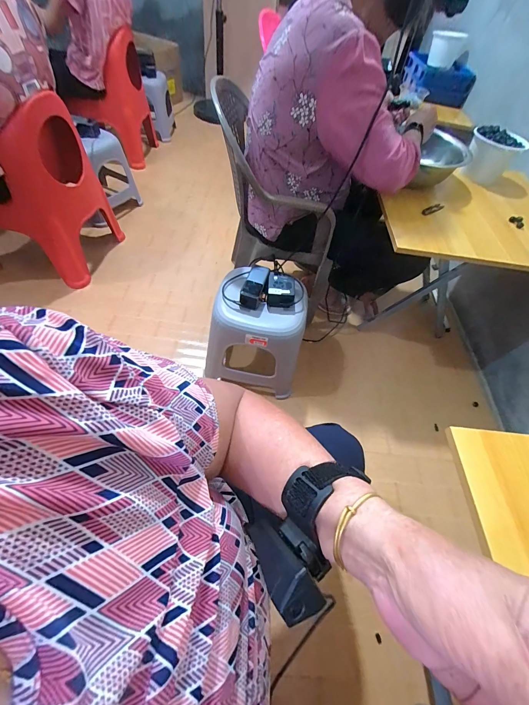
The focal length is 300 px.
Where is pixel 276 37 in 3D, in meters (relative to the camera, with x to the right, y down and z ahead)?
(0.027, -0.712, 0.674)

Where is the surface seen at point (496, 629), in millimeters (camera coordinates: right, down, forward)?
(93, 110, 119)

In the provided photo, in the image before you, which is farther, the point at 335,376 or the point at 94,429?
the point at 335,376

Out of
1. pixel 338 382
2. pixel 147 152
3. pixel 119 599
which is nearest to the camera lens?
pixel 119 599

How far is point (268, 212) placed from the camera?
827 millimetres

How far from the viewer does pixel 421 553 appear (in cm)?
15.0

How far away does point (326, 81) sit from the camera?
60.9cm

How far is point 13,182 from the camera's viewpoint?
924mm

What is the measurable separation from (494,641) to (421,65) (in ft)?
6.508

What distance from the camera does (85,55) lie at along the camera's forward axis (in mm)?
1291

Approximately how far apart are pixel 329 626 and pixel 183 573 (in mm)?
684

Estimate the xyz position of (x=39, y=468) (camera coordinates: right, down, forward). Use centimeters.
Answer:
(-9.6, 5.0, 12.8)

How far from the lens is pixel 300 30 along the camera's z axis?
0.608 metres

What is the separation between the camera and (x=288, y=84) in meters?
0.649

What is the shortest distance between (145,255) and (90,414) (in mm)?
1412

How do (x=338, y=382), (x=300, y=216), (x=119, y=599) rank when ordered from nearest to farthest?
(x=119, y=599) < (x=300, y=216) < (x=338, y=382)

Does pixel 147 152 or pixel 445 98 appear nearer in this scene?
pixel 445 98

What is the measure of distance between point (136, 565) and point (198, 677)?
7.8 centimetres

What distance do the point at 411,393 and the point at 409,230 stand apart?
0.553m

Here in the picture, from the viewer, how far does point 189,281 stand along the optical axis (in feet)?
4.134

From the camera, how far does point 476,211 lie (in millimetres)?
836

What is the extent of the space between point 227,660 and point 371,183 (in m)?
0.844
